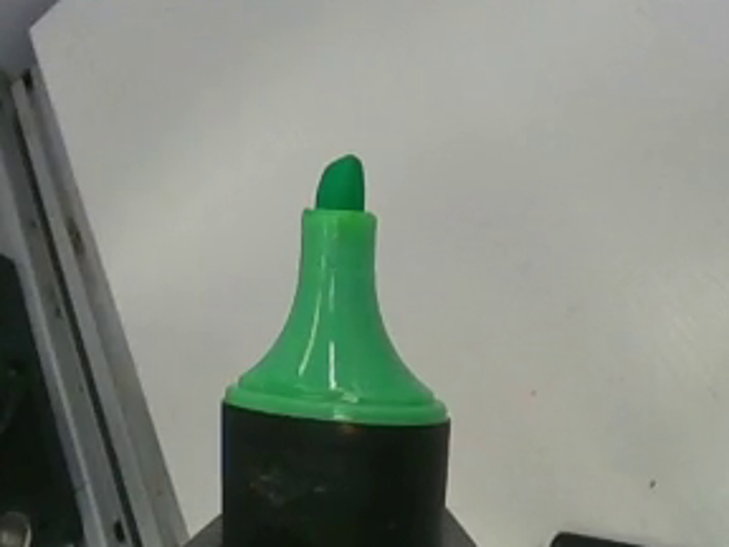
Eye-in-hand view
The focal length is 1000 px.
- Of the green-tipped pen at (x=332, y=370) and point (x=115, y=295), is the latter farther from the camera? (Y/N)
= Y
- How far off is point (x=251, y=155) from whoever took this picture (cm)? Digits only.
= 50.1
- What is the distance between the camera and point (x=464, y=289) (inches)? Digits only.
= 15.7
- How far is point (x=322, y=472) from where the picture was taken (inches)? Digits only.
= 3.8
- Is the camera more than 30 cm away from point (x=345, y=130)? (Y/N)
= Y
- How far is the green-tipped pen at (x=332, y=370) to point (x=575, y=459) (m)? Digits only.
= 0.257
